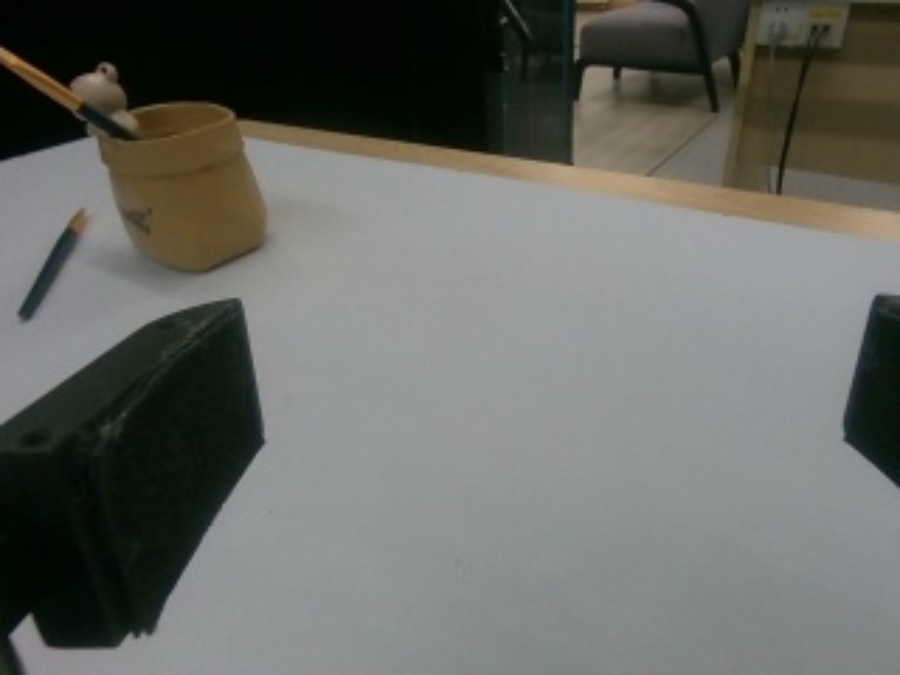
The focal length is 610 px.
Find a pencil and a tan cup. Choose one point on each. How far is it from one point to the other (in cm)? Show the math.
Pencil: pixel (77, 226), depth ≈ 40.7 cm
Tan cup: pixel (184, 181), depth ≈ 32.2 cm
Offset across the image ≈ 11.8 cm
Depth offset = 40.7 − 32.2 = 8.5 cm
Distance = √(offset across the image² + depth offset²) = √(11.8² + 8.5²) = 14.5 cm
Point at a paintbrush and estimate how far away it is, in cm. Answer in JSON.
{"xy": [46, 85], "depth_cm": 29.0}
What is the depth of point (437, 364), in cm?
27.0
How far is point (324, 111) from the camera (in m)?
1.447
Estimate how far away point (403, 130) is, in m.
1.522
